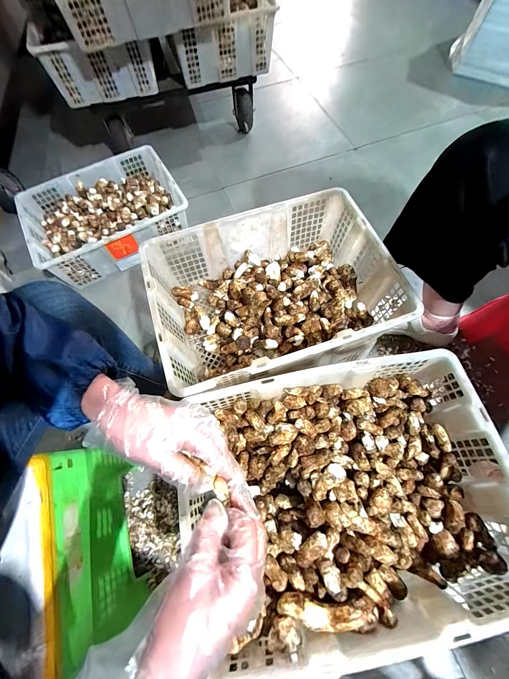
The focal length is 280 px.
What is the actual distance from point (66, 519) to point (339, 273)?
0.724 metres

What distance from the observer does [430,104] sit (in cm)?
116.3

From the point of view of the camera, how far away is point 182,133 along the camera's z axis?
128.0cm

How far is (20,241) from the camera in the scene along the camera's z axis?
1.165 metres

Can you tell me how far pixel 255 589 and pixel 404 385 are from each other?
0.428 meters

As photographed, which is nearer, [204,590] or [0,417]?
[204,590]

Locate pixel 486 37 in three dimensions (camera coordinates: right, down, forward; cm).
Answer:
(93.7, -121.8, 113.6)

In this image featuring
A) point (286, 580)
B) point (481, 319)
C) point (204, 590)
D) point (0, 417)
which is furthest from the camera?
point (481, 319)

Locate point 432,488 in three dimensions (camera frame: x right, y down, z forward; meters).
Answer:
(0.306, 0.257, 0.484)

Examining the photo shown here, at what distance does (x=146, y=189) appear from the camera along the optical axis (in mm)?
1001

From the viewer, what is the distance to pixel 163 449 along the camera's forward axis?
0.261m

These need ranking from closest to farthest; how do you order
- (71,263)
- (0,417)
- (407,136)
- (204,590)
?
(204,590)
(0,417)
(71,263)
(407,136)

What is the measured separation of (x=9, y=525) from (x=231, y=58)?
125.8 cm

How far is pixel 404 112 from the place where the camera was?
115.9 centimetres

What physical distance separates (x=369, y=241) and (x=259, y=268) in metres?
0.257

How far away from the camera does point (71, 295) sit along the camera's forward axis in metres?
0.391

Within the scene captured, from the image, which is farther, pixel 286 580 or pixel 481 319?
pixel 481 319

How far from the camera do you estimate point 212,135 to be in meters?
1.230

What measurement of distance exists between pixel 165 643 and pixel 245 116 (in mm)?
1414

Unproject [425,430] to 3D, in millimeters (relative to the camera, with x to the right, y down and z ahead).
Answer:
(314, 167, 515)

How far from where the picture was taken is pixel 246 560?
0.737ft

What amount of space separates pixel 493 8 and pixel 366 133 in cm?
64.4

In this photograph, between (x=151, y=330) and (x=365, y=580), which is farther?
(x=151, y=330)
